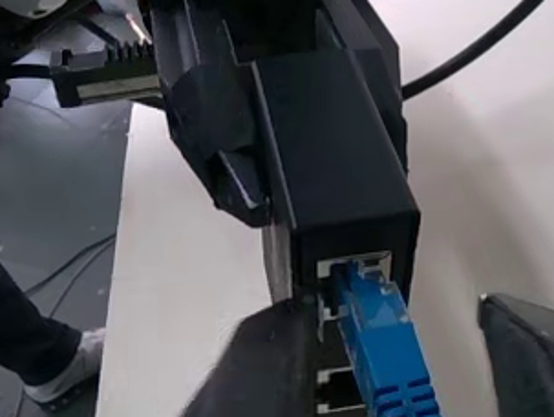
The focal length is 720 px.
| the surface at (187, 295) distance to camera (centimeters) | 28.0 |
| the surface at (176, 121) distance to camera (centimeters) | 13.6 |
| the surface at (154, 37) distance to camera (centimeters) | 15.6 |
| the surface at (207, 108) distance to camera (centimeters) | 12.6 |
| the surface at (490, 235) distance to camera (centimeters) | 24.2 |
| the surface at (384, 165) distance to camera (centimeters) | 10.8 |
